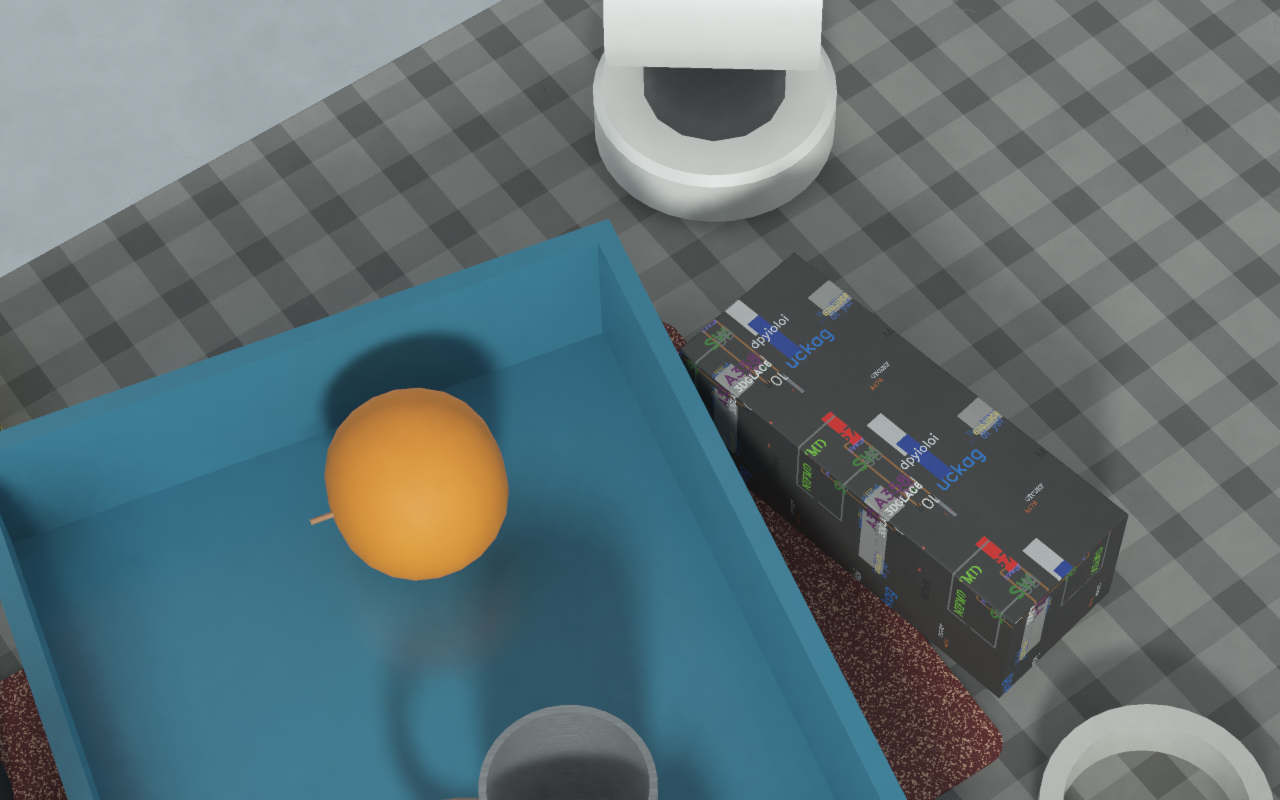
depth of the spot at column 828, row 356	1.21 m
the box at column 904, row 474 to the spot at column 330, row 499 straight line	0.24 m
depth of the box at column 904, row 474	1.18 m
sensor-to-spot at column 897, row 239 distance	1.33 m
